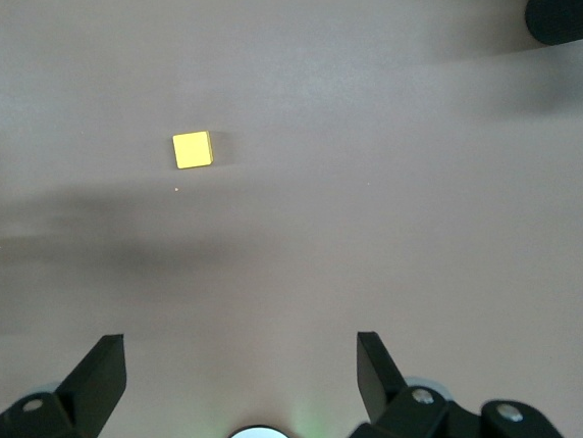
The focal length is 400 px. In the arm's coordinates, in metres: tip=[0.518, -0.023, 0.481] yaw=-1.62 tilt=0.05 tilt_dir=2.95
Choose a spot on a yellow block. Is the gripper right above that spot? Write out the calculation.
Yellow block: at (194, 151)
Where the gripper would land: (259, 184)
Offset right in the image ≈ -0.095 m
Offset up in the image ≈ 0.056 m
Image right, in the arm's axes = (cos(yaw), sin(yaw)) = (cos(-1.62), sin(-1.62)) = (-0.049, -0.999)
Image up, in the arm's axes = (-sin(yaw), cos(yaw)) = (0.999, -0.049)
Move = offset right × image right + offset up × image up = -0.095 × (-0.049, -0.999) + 0.056 × (0.999, -0.049) = (0.061, 0.092) m
New position = tip + move = (0.518, -0.023) + (0.061, 0.092) = (0.579, 0.069) m
Length of the move = √(0.061² + 0.092²) = 0.110 m
Lined up (within 0.02 m)? 0.110 ≥ 0.02, so no
